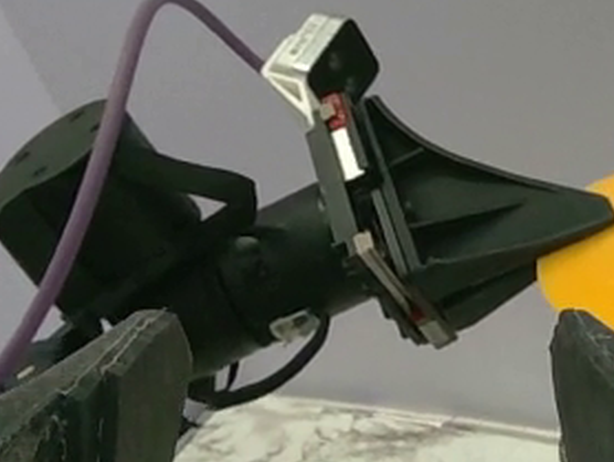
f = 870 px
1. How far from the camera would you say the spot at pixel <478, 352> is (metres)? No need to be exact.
0.81 m
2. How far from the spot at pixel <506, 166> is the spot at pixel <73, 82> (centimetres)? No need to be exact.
45 cm
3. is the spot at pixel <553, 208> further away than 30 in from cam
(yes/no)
No
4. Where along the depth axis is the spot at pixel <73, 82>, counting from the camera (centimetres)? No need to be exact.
88 cm
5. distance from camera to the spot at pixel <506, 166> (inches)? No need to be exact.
26 in
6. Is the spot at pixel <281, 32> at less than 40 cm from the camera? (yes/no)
No
